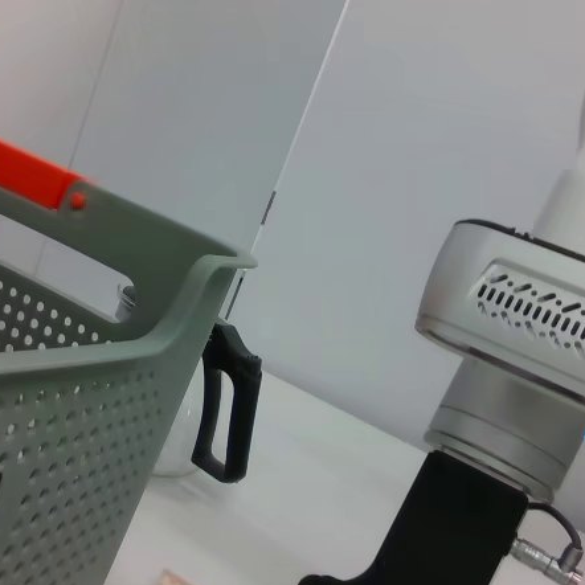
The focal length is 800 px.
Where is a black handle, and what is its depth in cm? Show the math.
Position in the image: (226, 354)
Opposite edges: (220, 480), (236, 329)
Span in pixels = √((236 - 220)² + (480 - 329)²) = 152 px
True span ≈ 10.7 cm
Depth = focal length · true span / span in pixels = 800 · 10.7 / 152 = 56.3 cm
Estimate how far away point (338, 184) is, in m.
0.936
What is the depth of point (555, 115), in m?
0.823
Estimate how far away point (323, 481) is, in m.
0.693
